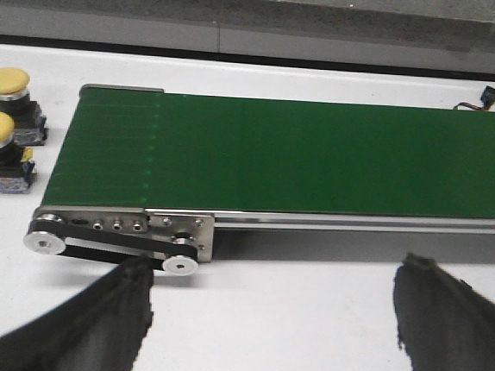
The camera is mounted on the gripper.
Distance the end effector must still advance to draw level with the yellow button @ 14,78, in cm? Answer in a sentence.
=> The remaining forward travel before the fingers are even with the yellow button @ 14,78 is 32.2 cm.
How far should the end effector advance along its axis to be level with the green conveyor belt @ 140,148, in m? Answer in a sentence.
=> The axial distance from the jaws to the green conveyor belt @ 140,148 is 0.265 m.
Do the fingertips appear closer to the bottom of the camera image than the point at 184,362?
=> No.
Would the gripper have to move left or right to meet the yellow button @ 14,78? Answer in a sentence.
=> In this image, the yellow button @ 14,78 sits on the gripper's left.
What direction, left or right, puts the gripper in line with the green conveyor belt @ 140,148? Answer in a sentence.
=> To grasp the green conveyor belt @ 140,148, the jaws have to slide left.
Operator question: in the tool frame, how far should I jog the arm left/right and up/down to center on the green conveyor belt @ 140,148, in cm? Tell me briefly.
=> Go 11.5 cm left and 2.5 cm down.
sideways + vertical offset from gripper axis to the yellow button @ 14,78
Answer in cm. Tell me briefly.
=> It's 24.3 cm left and 2.9 cm up.
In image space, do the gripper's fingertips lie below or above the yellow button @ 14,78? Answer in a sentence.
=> In the image, the gripper's fingertips are below the yellow button @ 14,78.
